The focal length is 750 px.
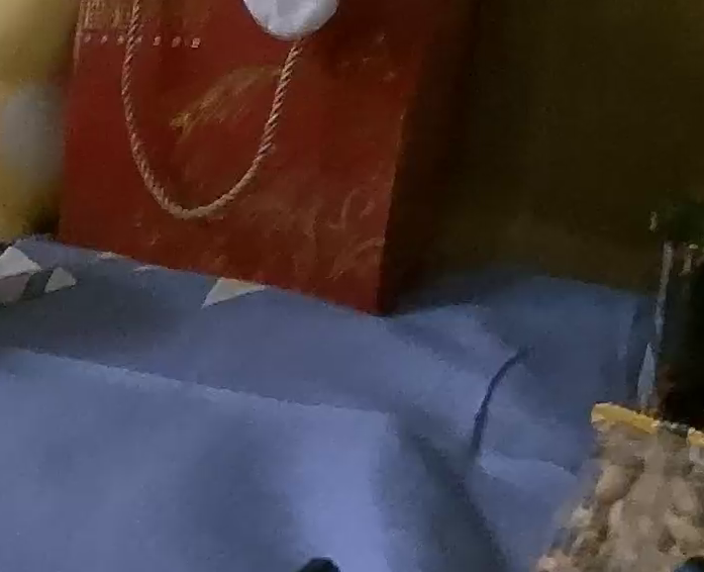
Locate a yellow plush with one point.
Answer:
[7,68]

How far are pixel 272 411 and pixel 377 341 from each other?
0.255 ft

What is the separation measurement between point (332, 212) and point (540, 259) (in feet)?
0.545

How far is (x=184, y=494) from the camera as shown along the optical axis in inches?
8.65

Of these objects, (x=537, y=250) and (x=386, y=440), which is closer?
(x=386, y=440)

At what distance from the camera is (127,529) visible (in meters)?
0.202

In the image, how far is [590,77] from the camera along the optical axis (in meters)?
0.440

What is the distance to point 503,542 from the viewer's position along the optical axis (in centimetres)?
20.4

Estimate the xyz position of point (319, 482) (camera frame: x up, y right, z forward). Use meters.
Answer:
(-0.059, -0.011, 0.225)

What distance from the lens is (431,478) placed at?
0.226 m

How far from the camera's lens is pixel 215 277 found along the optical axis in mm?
398

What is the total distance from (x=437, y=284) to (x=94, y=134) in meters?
0.216

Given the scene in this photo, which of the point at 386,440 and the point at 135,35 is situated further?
the point at 135,35

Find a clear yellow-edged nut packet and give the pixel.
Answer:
(643, 543)

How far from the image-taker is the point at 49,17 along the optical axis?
39.6cm

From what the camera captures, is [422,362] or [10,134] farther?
[10,134]

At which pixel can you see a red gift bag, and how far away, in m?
(260, 128), 0.374 m

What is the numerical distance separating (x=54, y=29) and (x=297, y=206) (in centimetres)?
18.9

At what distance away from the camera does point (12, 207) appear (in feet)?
1.423

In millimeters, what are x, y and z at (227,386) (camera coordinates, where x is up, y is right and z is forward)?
(-37, -48, 286)
